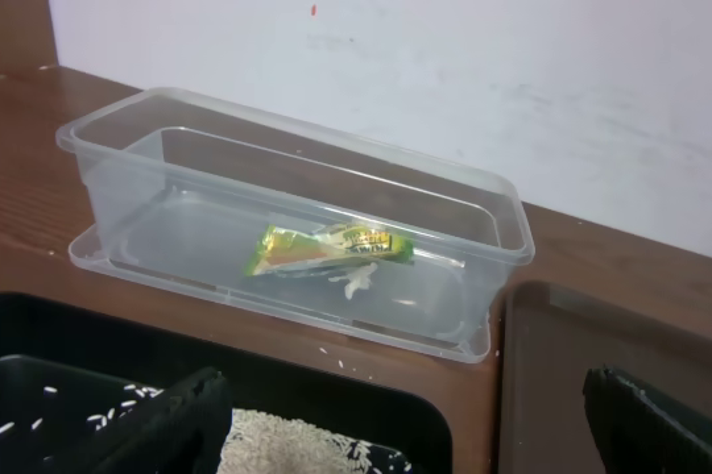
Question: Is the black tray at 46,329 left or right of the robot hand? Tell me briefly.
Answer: Left for the black tray at 46,329.

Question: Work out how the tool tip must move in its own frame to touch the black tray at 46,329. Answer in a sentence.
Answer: It's 20.4 cm to the left, 8.1 cm down and 12.2 cm forward.

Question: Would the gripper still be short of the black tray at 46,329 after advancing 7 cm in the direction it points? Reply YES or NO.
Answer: YES

